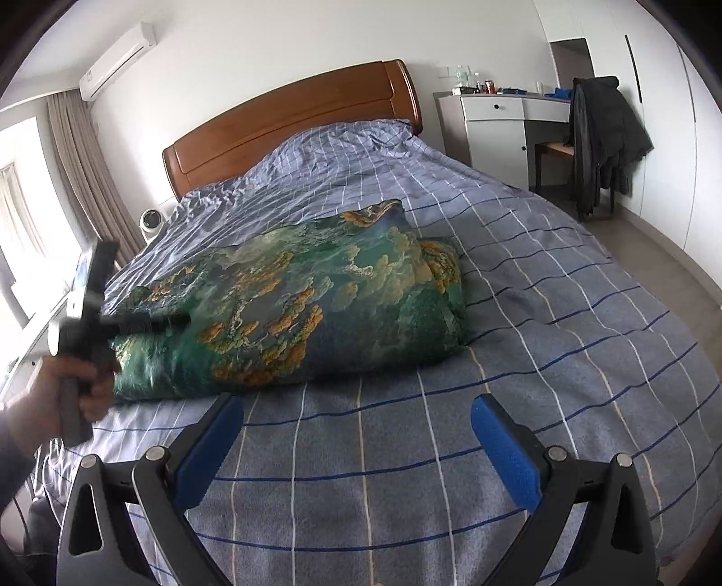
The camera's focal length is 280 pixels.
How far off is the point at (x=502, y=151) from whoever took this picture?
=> 1.30 m
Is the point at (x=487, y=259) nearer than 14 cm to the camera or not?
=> nope
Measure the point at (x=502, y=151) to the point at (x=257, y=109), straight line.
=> 1.58 m
